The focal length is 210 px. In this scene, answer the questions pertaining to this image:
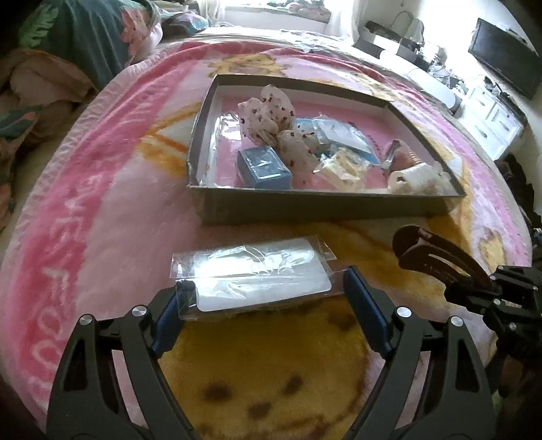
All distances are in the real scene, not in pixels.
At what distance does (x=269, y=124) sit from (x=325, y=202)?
3.43 inches

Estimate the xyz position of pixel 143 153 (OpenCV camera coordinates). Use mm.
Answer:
(-139, -68, 190)

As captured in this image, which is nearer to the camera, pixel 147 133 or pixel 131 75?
pixel 147 133

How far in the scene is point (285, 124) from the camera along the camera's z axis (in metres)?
0.191

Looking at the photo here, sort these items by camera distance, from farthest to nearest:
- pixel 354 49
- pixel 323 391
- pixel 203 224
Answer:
pixel 354 49 → pixel 203 224 → pixel 323 391

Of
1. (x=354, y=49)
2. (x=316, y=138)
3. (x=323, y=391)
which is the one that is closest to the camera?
(x=323, y=391)

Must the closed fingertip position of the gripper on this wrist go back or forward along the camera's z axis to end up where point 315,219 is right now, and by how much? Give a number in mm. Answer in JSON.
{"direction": "forward", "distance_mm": 25}

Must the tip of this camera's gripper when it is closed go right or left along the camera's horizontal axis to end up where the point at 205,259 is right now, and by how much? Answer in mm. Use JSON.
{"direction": "left", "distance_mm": 34}

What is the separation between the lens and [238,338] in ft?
0.343

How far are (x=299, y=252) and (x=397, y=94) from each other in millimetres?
665

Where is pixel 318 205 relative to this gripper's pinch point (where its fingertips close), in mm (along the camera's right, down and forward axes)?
(33, -42, 10)

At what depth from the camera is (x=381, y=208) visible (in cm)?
15.4

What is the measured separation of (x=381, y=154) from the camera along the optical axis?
0.235 m

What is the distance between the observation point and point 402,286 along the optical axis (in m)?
0.134

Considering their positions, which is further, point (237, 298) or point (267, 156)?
point (267, 156)

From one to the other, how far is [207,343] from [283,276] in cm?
6.1

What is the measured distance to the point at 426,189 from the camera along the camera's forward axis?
0.162m

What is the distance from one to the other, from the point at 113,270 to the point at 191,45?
62.9 centimetres

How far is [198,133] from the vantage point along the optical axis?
16.0 centimetres

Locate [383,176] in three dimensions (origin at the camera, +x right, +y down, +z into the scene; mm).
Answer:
(128, -45, 210)

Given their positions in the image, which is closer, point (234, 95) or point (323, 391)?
point (323, 391)

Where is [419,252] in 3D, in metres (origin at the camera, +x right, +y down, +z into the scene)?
(0.098, 0.024, 0.111)

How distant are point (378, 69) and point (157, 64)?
829 mm

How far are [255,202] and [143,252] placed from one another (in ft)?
0.289

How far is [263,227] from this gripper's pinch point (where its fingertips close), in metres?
0.034

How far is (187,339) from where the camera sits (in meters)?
0.099

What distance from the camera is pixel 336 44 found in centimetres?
100.5
